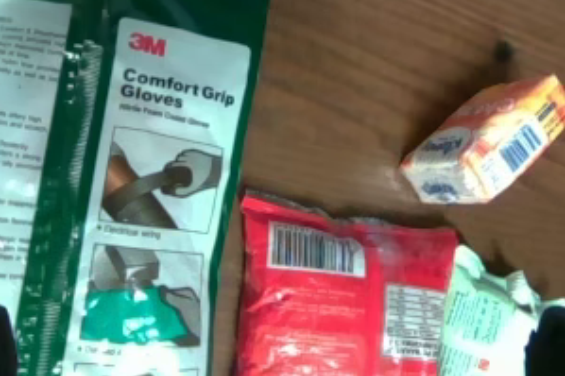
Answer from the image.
Query: If you stood in front of the camera facing into its lens, which hand would be on the side of the green glove pack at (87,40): right or left?
(1) left
(2) right
Result: 2
Query: Should the camera swing right or left to carry the small orange box at (499,131) away from the centre of the view?
(1) right
(2) left
Result: 2
Query: If we cropped this photo down to only its right half, would the green glove pack still be in it?
(1) no
(2) yes
Result: 1
